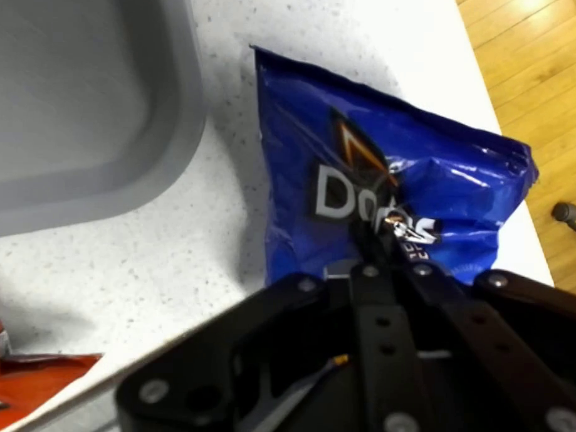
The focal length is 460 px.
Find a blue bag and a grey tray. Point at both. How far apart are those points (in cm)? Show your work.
Blue bag: at (373, 161), depth: about 15.3 cm
Grey tray: at (45, 108), depth: about 18.9 cm
Offset across the image: about 13.1 cm
Depth offset = 18.9 - 15.3 = 3.6 cm
Straight-line distance = sqrt(offset across the image^2 + depth offset^2) = sqrt(13.1^2 + 3.6^2) = 13.6 cm
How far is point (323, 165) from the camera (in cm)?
16.1
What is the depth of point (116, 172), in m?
0.20
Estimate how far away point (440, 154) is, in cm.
15.0
